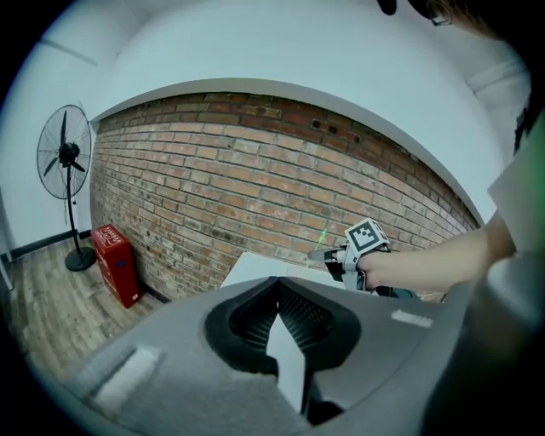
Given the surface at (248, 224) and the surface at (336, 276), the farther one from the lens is the surface at (248, 224).
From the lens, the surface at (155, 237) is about 62.5 cm away.
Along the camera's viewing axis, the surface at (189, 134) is 50.7 cm out.
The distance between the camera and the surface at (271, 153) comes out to 50.1 cm.
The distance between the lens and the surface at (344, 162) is 48.2 cm.
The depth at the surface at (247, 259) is 52.4 cm.
